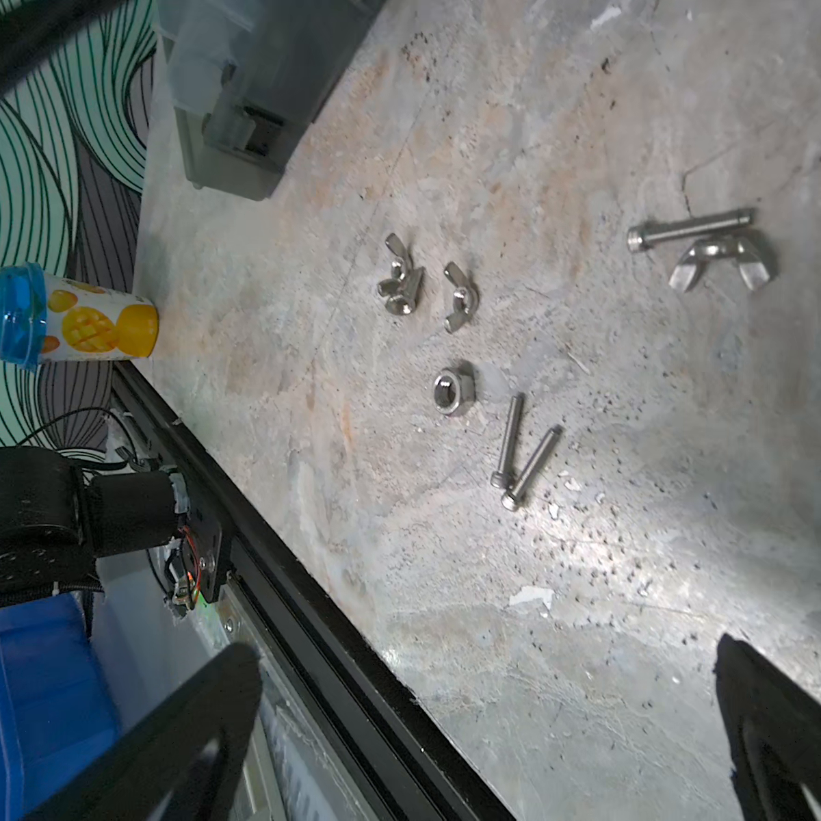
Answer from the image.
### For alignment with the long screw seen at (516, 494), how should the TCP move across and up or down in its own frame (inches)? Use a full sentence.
To line the gripper up with the long screw seen at (516, 494) in its own frame, it should move 0.6 in right and 1.0 in down.

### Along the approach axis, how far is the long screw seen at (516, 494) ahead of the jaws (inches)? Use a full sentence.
The along-axis distance from the fingertips to the long screw seen at (516, 494) works out to 3.5 in.

